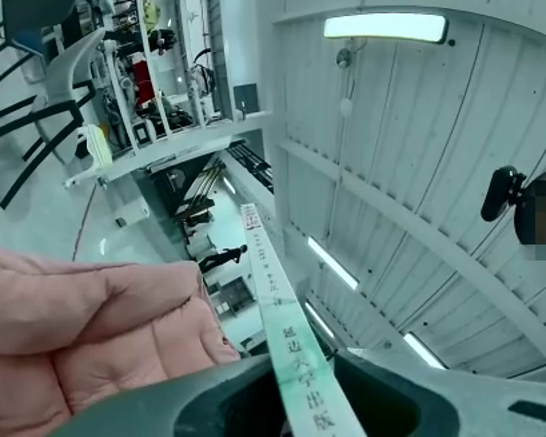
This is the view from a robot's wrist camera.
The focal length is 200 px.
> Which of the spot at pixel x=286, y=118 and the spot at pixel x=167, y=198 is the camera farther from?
The spot at pixel x=167, y=198.
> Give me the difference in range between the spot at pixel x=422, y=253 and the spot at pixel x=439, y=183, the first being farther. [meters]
0.39m.
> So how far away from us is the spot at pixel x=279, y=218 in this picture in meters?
4.76m.
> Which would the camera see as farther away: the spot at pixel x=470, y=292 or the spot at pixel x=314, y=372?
The spot at pixel x=470, y=292.
